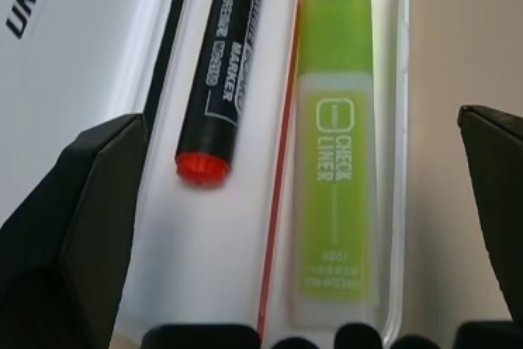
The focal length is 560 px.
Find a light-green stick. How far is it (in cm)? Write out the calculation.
Pixel: (333, 151)
Edge pixels: (295, 160), (374, 160)
Size in the image = 374 - 295 = 79 px
Physical size ≈ 2.3 cm
Distance from the camera = focal length · physical size / size in the image = 560 · 2.3 / 79 = 16.3 cm
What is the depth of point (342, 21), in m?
0.19
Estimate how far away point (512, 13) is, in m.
0.20
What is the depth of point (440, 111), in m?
0.18
